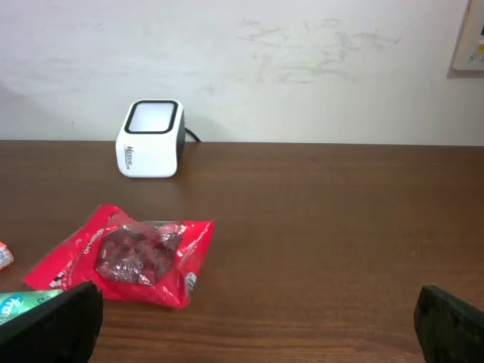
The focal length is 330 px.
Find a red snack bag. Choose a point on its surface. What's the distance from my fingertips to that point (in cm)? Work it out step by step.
Where the fingertips would meet: at (256, 300), depth ≈ 9.5 cm
Red snack bag: at (140, 257), depth ≈ 29.0 cm
Ahead = object depth - fingertip depth = 29.0 - 9.5 = 19.5 cm
Right of the fingertips ≈ -10.3 cm
Down from the fingertips ≈ 3.4 cm
Total distance = sqrt(ahead^2 + right^2 + down^2) = sqrt(19.5^2 + (-10.3)^2 + 3.4^2) = 22.3 cm
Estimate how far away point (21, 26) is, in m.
0.53
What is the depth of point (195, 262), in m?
0.32
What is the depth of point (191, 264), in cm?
31.1
